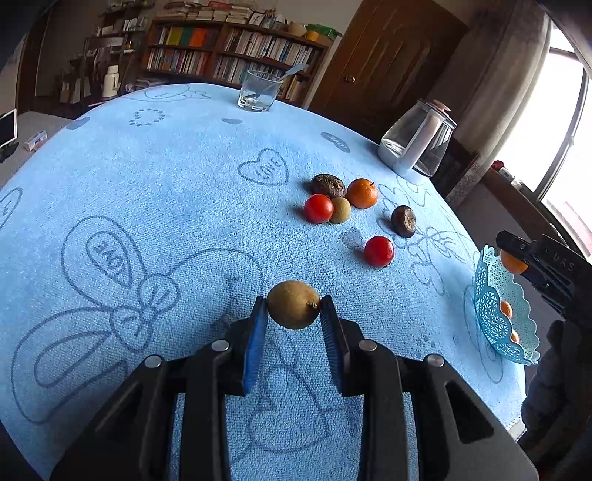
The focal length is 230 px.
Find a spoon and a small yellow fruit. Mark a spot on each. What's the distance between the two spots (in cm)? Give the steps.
Spoon: at (295, 70), depth ≈ 32.0 cm
Small yellow fruit: at (340, 209), depth ≈ 22.3 cm
Offset across the image ≈ 27.9 cm
Depth offset = 32.0 - 22.3 = 9.7 cm
Distance = sqrt(offset across the image^2 + depth offset^2) = sqrt(27.9^2 + 9.7^2) = 29.5 cm
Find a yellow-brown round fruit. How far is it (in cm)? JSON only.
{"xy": [293, 303], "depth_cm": 10.9}
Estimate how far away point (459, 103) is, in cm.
92.3
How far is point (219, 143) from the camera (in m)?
0.247
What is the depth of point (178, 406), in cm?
7.9
